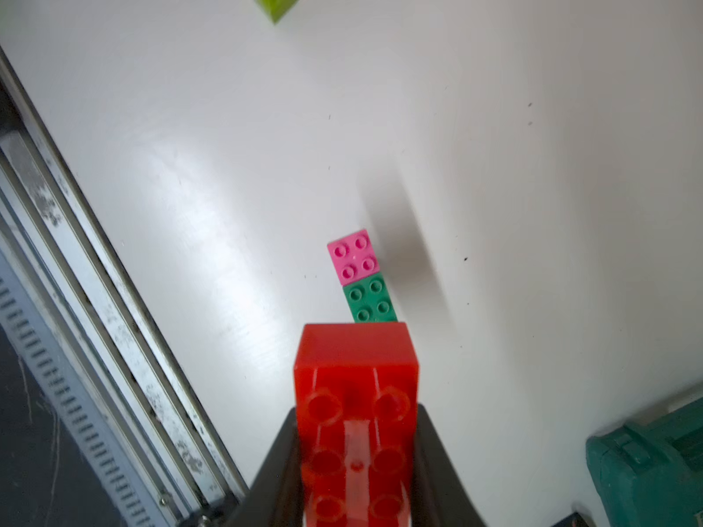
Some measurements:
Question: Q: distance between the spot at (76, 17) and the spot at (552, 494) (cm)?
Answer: Roughly 70.1 cm

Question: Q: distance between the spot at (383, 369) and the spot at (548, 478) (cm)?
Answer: Roughly 43.5 cm

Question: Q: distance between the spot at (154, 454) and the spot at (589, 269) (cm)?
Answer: Roughly 52.1 cm

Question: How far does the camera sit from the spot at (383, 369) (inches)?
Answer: Roughly 2.9 in

